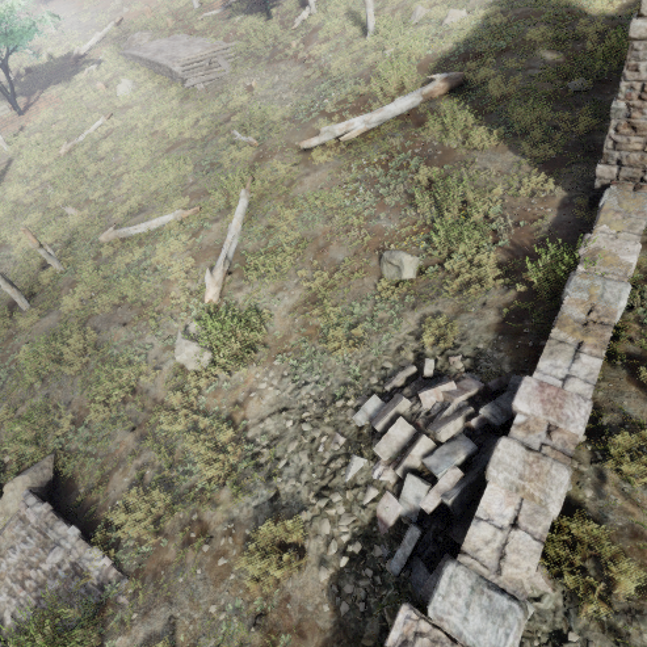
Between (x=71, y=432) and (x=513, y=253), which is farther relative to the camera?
(x=71, y=432)

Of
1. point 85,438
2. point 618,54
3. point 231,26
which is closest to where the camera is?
point 85,438

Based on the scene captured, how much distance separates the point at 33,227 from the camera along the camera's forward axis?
58.9 feet

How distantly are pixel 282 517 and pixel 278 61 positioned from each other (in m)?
22.3

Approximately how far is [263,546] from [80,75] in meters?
38.4

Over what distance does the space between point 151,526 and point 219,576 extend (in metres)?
1.77

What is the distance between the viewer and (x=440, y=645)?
457cm

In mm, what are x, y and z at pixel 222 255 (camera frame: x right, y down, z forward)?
(-2823, -1947, 11697)

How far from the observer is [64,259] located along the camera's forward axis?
15.1 metres

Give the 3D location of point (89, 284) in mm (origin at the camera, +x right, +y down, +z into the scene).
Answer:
(-7132, -1242, 12831)

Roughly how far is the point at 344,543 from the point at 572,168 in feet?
31.6

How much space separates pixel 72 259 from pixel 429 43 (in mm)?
15154

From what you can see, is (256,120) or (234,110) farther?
(234,110)

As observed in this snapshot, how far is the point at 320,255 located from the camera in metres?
11.0

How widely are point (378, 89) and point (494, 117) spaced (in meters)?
3.97

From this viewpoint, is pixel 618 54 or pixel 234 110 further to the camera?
pixel 234 110

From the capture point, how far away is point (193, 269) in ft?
39.8

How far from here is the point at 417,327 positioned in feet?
28.0

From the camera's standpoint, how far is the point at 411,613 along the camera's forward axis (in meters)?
4.78

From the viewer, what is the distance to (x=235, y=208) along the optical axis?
42.5 ft

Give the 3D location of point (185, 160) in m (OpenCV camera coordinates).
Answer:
(-5.77, -6.87, 17.25)

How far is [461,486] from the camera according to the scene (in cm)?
584

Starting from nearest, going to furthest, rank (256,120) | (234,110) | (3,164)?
(256,120) → (234,110) → (3,164)
